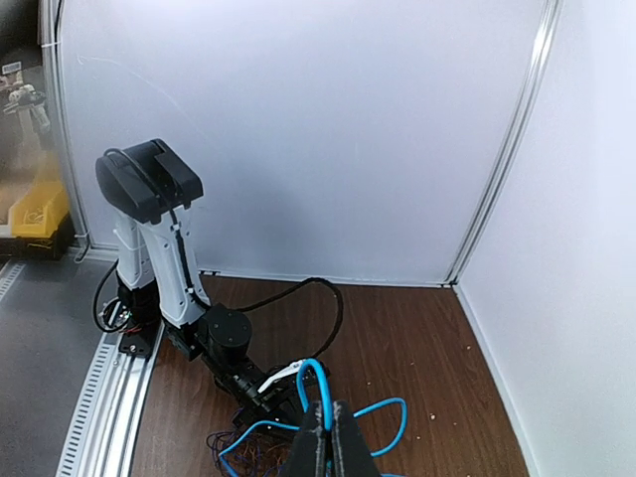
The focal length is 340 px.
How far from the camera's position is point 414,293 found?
82.8 cm

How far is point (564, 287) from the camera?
510mm

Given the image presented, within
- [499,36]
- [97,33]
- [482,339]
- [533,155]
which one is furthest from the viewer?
[482,339]

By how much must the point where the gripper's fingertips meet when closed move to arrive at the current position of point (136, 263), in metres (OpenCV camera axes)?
(-0.298, -0.011, 0.388)

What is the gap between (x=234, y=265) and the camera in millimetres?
828

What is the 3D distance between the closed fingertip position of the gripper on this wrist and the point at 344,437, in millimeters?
23

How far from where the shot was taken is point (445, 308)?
798 millimetres

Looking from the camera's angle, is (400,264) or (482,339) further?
(400,264)

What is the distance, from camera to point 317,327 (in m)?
0.702

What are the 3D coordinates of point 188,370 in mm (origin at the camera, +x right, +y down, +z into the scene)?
(-251, 249, 561)

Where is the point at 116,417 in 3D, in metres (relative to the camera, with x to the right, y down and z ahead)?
(-0.354, 0.311, 0.445)

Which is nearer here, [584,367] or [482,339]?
[584,367]

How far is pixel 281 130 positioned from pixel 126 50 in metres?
0.360

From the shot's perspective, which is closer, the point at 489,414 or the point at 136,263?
the point at 136,263

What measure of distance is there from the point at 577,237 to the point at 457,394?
15.20 inches

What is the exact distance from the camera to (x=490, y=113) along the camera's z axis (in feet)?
2.107

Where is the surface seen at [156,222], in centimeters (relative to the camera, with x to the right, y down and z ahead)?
(-18.7, -1.6, 34.7)

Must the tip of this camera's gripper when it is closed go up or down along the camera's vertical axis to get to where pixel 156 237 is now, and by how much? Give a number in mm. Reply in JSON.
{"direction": "up", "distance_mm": 54}

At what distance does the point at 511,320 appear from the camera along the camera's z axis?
65.2 centimetres

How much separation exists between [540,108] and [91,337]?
41.49 inches

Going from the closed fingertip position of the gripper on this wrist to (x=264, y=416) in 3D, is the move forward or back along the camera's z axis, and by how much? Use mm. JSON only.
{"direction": "forward", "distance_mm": 314}

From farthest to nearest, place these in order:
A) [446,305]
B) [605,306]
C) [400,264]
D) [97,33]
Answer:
[400,264] → [446,305] → [97,33] → [605,306]

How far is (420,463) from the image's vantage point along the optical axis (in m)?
0.473

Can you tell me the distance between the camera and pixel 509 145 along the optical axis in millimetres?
674

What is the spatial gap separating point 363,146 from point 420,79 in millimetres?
184

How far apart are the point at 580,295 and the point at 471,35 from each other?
0.532m

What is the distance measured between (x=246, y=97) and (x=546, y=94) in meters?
0.618
